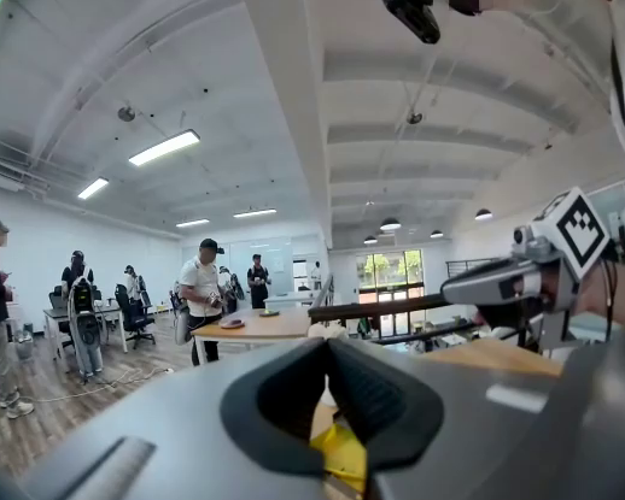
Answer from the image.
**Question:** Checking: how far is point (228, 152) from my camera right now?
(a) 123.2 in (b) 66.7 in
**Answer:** (a) 123.2 in

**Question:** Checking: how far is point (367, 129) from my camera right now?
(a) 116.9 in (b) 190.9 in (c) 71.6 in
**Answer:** (a) 116.9 in

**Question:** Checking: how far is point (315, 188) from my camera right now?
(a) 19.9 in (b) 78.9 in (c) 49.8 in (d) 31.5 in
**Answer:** (b) 78.9 in

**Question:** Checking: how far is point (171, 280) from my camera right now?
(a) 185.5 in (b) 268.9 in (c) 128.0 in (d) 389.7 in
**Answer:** (a) 185.5 in

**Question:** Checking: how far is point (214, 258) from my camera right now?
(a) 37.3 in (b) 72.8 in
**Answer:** (b) 72.8 in

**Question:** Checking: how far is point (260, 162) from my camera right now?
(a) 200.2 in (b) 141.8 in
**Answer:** (b) 141.8 in

